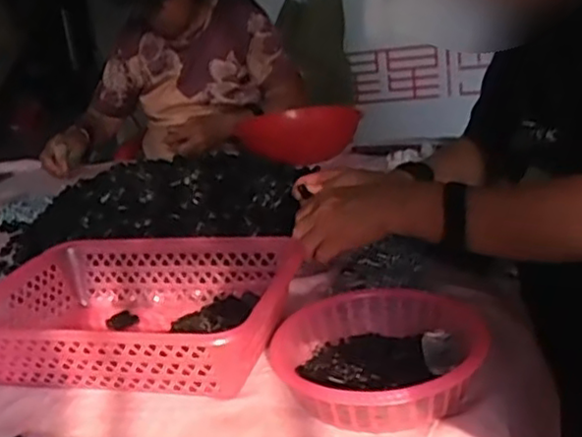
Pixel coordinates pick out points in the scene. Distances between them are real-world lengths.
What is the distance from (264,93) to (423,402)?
3.531ft

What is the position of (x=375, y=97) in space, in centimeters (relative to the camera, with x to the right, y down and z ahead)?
(26.3, -37.7, 220.3)

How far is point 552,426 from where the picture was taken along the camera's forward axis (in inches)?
24.16

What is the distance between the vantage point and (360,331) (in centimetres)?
64.7

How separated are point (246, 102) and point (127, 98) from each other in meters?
0.257

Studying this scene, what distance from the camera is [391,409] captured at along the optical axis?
49.8 cm

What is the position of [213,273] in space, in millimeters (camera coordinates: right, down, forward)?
(-82, 58, 738)

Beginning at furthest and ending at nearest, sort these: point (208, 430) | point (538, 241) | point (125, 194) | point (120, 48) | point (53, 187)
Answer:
point (120, 48)
point (53, 187)
point (125, 194)
point (538, 241)
point (208, 430)

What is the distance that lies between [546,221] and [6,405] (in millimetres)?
507

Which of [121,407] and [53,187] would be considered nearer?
[121,407]

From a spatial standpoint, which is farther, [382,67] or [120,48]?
[382,67]

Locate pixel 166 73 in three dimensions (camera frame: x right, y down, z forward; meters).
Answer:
(-0.255, -0.297, 1.431)

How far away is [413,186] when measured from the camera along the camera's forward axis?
73.1cm

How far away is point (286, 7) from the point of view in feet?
7.100

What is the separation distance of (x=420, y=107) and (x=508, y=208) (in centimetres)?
166.5

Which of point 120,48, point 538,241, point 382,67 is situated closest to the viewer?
point 538,241

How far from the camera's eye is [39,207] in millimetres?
1115

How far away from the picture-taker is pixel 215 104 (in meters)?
1.412

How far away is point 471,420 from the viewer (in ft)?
1.680

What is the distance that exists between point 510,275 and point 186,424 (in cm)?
38.2

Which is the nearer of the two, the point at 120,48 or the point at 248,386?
the point at 248,386

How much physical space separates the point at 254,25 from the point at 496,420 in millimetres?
1064

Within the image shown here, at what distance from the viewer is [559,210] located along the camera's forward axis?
0.631 metres
